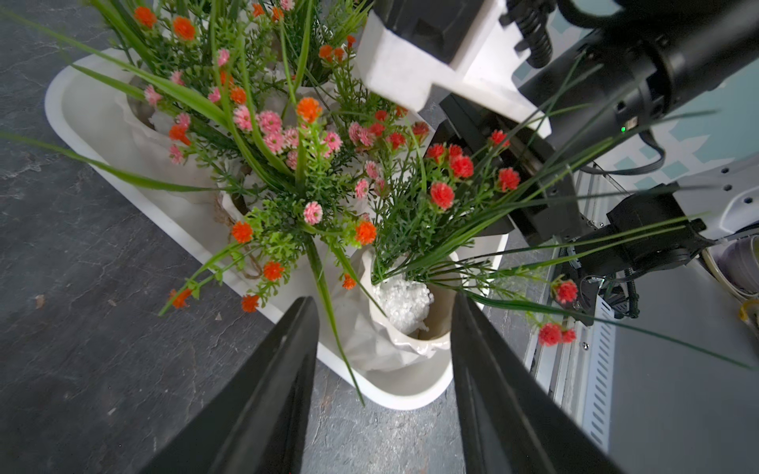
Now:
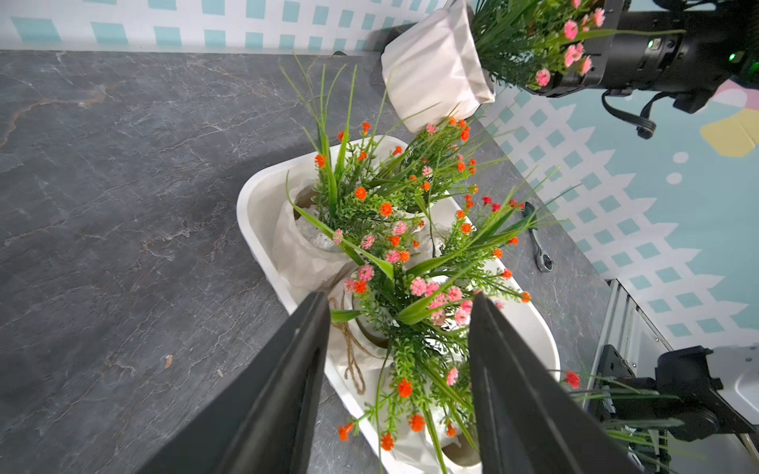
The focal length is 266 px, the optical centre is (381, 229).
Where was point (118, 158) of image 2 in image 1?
out of view
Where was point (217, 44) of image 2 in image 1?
out of view
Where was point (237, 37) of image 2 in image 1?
out of view
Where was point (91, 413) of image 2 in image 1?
out of view
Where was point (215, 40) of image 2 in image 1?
out of view
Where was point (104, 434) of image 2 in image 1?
out of view
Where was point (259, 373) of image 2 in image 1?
on the gripper
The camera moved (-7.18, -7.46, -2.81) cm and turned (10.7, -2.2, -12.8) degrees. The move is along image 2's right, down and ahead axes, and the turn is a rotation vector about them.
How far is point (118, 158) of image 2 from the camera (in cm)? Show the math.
In image 1: out of view, so can't triangulate
Estimated depth ~ 29.5 cm
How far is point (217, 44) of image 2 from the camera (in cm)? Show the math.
In image 1: out of view, so can't triangulate
Estimated depth ~ 42.0 cm
